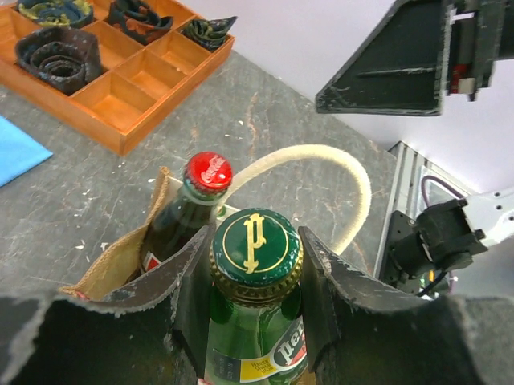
The width across the red cap works out to 2.6cm.
Going straight from the green Perrier bottle near (255, 346) to the red cap near (207, 170) covers 9.9cm.
In this photo, of the red cap and the green Perrier bottle, the more distant one is the red cap.
The depth of the blue printed cloth is 37.9cm.
